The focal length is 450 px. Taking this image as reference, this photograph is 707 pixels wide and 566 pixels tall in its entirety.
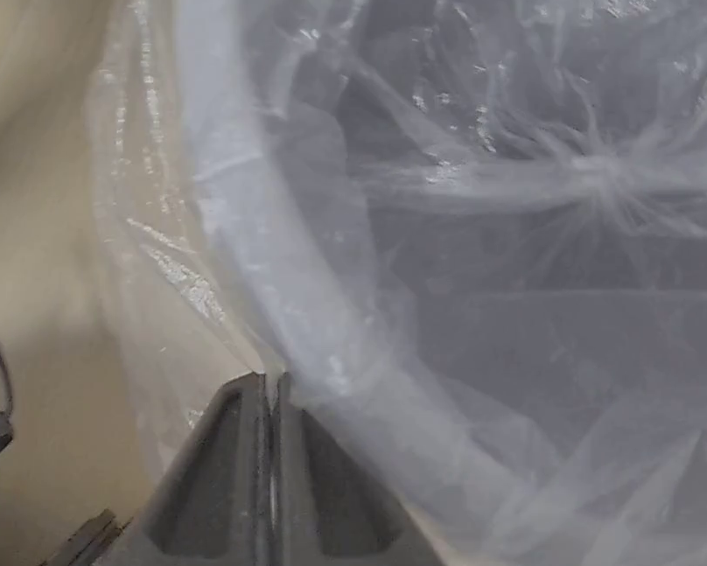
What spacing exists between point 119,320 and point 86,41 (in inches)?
9.57

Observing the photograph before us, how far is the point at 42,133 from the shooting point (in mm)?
303

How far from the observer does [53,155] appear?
0.304 metres

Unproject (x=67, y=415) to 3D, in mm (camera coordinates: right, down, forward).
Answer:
(-203, 109, 300)

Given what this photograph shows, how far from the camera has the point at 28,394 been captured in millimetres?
297

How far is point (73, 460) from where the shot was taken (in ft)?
0.982

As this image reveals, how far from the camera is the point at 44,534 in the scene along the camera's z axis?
11.58 inches

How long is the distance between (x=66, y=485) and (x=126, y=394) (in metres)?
0.091

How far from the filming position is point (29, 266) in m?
0.300

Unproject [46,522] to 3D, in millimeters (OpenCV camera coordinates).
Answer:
(-219, 201, 295)

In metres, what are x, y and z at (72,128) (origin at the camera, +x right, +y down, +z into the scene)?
(-0.227, -0.116, 0.306)

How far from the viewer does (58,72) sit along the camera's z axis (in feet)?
1.001

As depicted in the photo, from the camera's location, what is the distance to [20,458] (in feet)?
0.963

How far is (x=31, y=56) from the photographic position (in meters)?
0.302
